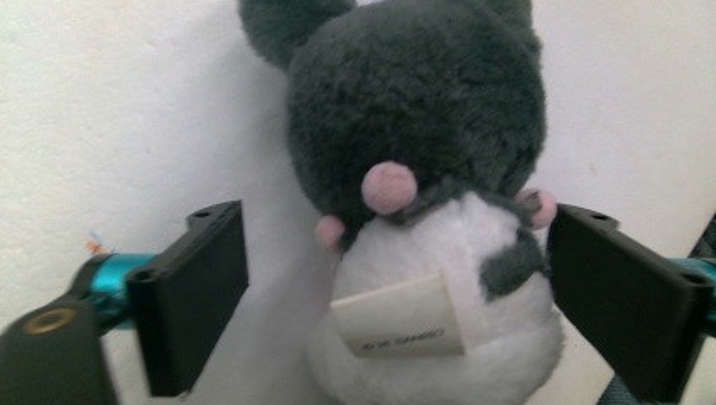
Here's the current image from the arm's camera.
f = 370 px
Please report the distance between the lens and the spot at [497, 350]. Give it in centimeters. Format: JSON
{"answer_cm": 6.2}
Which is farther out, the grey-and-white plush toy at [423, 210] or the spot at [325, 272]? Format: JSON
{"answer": "spot at [325, 272]"}
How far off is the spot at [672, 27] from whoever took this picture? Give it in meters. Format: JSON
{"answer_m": 0.150}
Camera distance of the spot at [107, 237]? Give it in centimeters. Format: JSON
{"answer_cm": 10.9}
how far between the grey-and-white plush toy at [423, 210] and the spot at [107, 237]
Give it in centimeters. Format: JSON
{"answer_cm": 9.8}
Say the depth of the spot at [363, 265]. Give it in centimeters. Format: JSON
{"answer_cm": 6.6}
